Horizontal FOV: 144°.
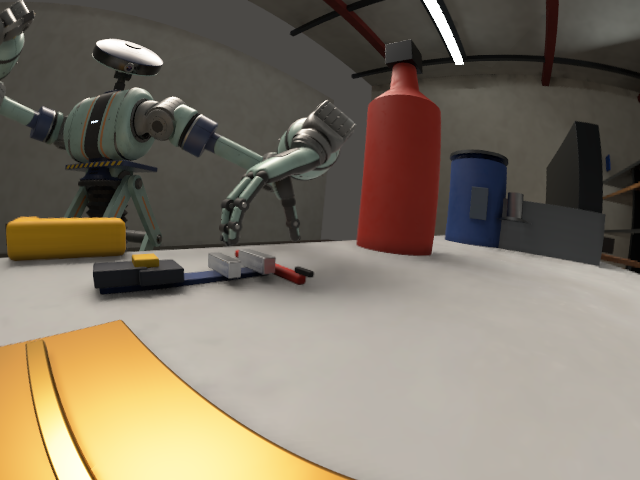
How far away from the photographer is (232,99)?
5.10 metres

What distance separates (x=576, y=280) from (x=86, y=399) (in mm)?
887

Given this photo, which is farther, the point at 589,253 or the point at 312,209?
the point at 312,209

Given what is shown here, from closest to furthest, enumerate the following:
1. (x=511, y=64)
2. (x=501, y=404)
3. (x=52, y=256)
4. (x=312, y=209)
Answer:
(x=501, y=404)
(x=52, y=256)
(x=511, y=64)
(x=312, y=209)

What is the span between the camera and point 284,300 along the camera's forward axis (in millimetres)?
255

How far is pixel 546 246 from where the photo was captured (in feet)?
3.45

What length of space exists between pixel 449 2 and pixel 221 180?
5830 mm

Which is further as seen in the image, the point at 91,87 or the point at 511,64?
the point at 511,64

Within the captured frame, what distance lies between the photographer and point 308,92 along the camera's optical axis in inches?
269.85

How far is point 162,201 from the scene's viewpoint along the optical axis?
436.9cm

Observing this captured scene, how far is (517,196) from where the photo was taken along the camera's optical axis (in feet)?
3.63

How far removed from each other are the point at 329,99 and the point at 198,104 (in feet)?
15.13

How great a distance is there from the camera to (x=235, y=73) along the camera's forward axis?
4.96 m

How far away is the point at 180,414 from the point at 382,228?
643mm

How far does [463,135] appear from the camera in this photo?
4.94 m

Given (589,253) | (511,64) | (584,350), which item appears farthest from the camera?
(511,64)

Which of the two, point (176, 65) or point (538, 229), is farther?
point (176, 65)

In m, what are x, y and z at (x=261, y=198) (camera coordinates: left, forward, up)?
(1.481, 6.284, 1.051)

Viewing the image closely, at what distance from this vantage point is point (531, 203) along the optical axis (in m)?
1.10

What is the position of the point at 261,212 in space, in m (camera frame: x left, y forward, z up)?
(1.490, 6.354, 0.700)

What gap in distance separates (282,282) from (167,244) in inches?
206.90

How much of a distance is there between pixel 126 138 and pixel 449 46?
527.6cm

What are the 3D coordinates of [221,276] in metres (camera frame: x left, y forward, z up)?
(0.118, 0.288, -0.044)
